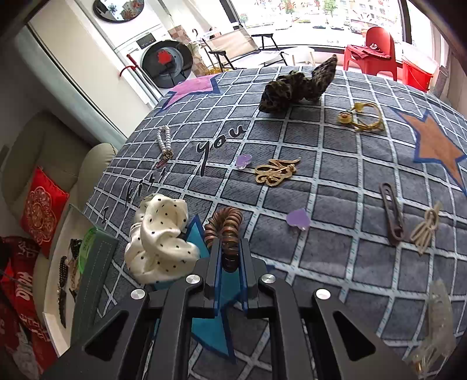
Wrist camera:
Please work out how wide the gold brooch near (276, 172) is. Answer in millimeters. 38 millimeters.
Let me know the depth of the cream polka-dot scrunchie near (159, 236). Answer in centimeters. 12 centimeters.
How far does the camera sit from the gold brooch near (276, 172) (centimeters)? 16 centimeters.
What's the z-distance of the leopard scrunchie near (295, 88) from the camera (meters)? 0.17 meters.
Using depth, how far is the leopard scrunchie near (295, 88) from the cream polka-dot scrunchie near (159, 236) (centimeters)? 20 centimeters.
